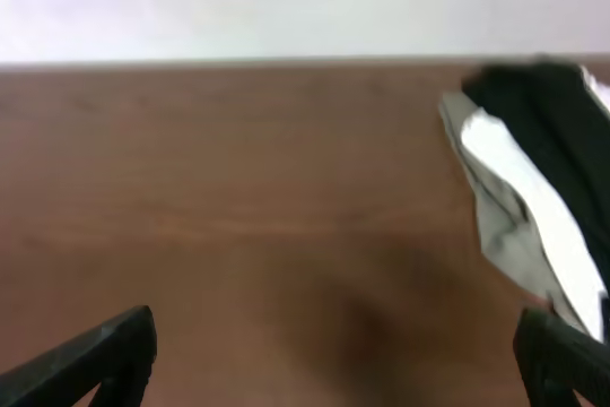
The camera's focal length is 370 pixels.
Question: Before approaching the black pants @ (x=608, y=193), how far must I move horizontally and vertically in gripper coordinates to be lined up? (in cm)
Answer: Shift 27.1 cm to the right and 7.1 cm down.

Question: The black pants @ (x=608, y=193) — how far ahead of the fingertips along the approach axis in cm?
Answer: 26.2 cm along the approach axis.

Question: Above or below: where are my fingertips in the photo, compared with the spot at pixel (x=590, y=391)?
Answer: The fingertips appear above the spot at pixel (x=590, y=391) in the photo.

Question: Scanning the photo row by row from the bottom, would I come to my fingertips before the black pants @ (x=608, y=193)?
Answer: Yes.

